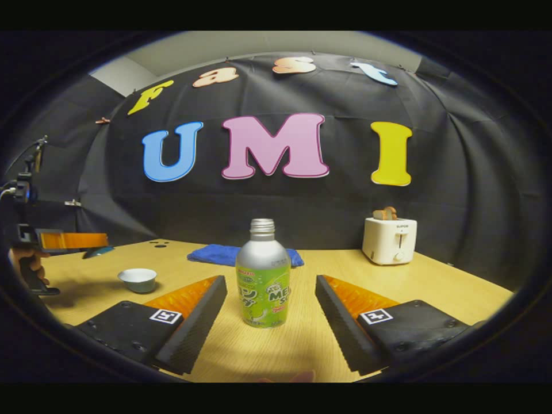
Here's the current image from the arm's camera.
**Question:** How far away from the viewer does the spot at (374, 168) sit? Answer in a sentence.
**Answer:** It's about 22.0in away.

**Question:** What's the depth of the spot at (277, 153) in this frame? Answer in a sentence.
**Answer:** It's about 23.2in away.

**Question:** Compute the depth of the spot at (181, 218) in camera coordinates. Tell me briefly.
**Answer:** Roughly 26.7in.

**Question:** Let me know the depth of the spot at (269, 121). Answer in a sentence.
**Answer:** The depth is 22.7in.

**Question:** How far does the spot at (300, 337) lie from the point of view of this shot? Tell me briefly.
**Answer:** Roughly 7.2in.

**Question:** Which has the larger depth value, the spot at (394, 129) or the spot at (409, 234)? Answer in a sentence.
**Answer:** I think the spot at (394, 129).

